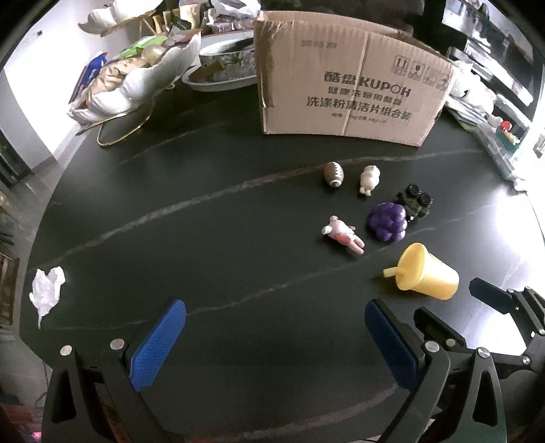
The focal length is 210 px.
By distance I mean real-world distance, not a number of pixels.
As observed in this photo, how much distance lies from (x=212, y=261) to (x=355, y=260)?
0.418 ft

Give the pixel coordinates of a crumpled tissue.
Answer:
[47,293]

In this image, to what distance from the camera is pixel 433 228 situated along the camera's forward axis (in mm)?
190

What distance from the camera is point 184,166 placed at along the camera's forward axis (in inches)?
9.64

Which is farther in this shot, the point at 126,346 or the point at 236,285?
the point at 236,285

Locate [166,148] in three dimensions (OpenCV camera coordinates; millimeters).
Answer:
(-152, -107, 269)

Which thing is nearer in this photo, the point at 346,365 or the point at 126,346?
the point at 126,346

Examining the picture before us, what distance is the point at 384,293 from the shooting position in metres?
0.163

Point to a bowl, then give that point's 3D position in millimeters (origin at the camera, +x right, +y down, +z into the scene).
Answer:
(225, 66), at (-86, -288, 313)

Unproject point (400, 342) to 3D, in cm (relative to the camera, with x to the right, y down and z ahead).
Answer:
(5.2, 4.8, 6.5)

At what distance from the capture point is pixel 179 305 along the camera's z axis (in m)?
0.098

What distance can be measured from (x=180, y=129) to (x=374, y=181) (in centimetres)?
28.0

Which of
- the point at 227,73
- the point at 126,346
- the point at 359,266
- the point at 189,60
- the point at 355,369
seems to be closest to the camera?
the point at 126,346

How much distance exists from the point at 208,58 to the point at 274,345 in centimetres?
44.6

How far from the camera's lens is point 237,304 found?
0.543 feet

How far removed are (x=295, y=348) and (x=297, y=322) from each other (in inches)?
0.85

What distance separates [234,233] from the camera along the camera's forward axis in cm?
19.7

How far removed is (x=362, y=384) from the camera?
12.5 centimetres

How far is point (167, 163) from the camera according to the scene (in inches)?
9.92
